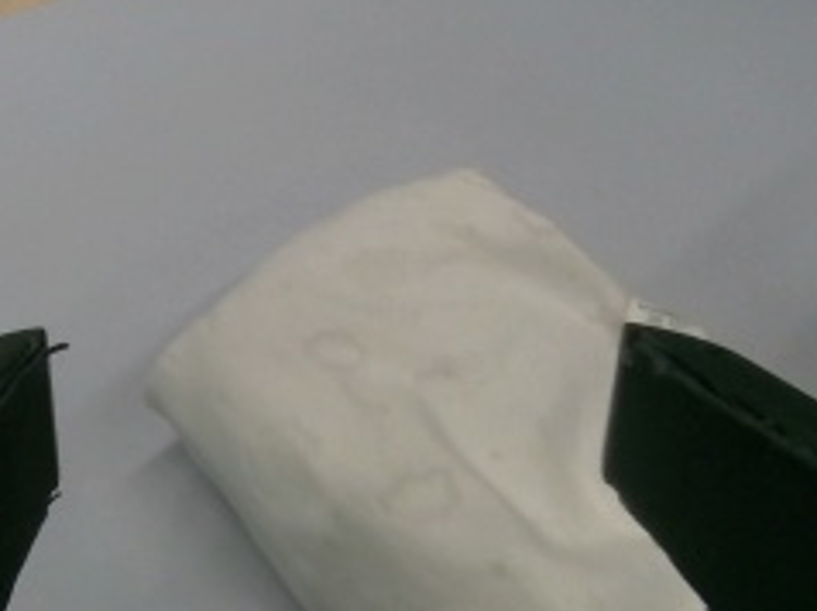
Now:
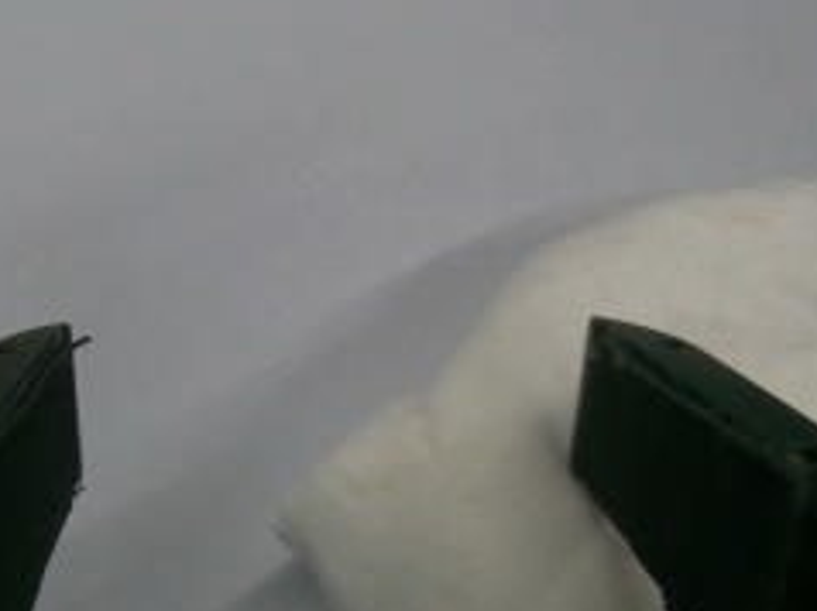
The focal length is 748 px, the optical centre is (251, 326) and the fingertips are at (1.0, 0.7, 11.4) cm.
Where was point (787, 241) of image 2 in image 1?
[440, 203]
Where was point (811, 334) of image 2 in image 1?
[455, 251]
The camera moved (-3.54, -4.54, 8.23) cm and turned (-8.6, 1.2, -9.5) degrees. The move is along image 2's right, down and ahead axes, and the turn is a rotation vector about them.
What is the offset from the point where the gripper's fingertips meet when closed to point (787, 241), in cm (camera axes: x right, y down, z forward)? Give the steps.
Same point in image 1: (440, 203)
Lens distortion: small
Without the rotation = (440, 203) rotated by (8.6, -1.2, 9.5) degrees = (457, 119)
Parallax in x = 457 - 787 = -330 px
Pixels from centre = 457 - 251 = 206 px
Depth = (focal length · move right - pixels from centre · move ahead) / parallax = (748 · (-3.54) - 206 · 8.23) / (-330) = (-2647.92 - 1695.38) / (-330) = -4343.3 / (-330) = 13.2 cm
Right of the camera = (x - centre x) · depth / focal length = (787 - 251) · 13.2 / 748 = 9.5 cm
Down from the camera = (y - centre y) · depth / focal length = (241 - 326) · 13.2 / 748 = -1.5 cm
From the fingertips = (right, down, depth) - fingertips = (9.5, -1.5, 13.2) - (1.0, 0.7, 11.4) = (8.5, -2.2, 1.8) cm
Would closing now pinch that exact spot? no
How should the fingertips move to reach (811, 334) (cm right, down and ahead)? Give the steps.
Same point in image 1: (455, 251)
Lens distortion: small
Without the rotation = (455, 251) rotated by (8.6, -1.2, 9.5) degrees = (462, 171)
Parallax in x = 462 - 811 = -349 px
Pixels from centre = 462 - 251 = 211 px
Depth = (focal length · move right - pixels from centre · move ahead) / parallax = (748 · (-3.54) - 211 · 8.23) / (-349) = (-2647.92 - 1736.53) / (-349) = -4384.45 / (-349) = 12.6 cm
Right of the camera ≈ 9.6 cm
Down from the camera ≈ 0.1 cm
From the fingertips = (right, down, depth) - fingertips = (9.6, 0.1, 12.6) - (1.0, 0.7, 11.4) = (8.6, -0.6, 1.2) cm
Would closing now pinch that exact spot? no
